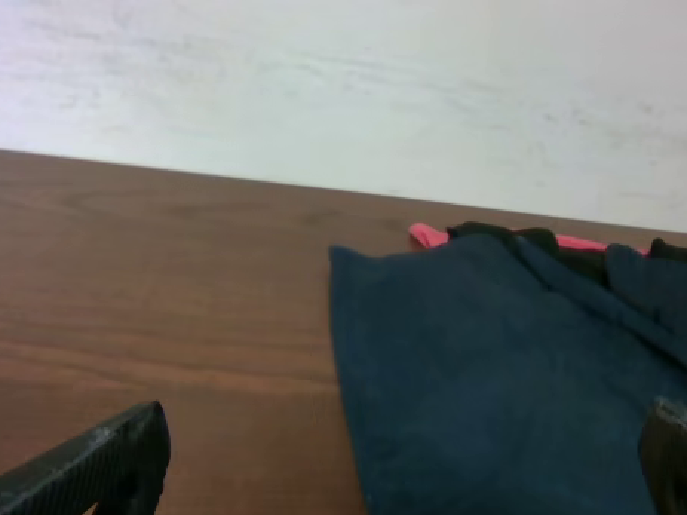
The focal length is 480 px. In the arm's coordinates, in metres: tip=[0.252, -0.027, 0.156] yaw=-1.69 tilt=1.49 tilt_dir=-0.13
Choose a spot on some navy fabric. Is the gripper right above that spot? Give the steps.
Navy fabric: pixel (509, 364)
Where the gripper would land: below the image
Gap right in the image ≈ 0.100 m
Gap up in the image ≈ 0.209 m
Image right, in the arm's axes = (cos(yaw), sin(yaw)) = (cos(-1.69), sin(-1.69)) = (-0.119, -0.993)
Image up, in the arm's axes = (-sin(yaw), cos(yaw)) = (0.993, -0.119)
Move = gap right · image right + gap up · image up = 0.100 · (-0.119, -0.993) + 0.209 · (0.993, -0.119) = (0.196, -0.124) m
New position = tip + move = (0.252, -0.027) + (0.196, -0.124) = (0.448, -0.151) m
Length of the move = √(0.196² + (-0.124)²) = 0.232 m
Lined up (within 0.02 m)? 0.232 ≥ 0.02, so no
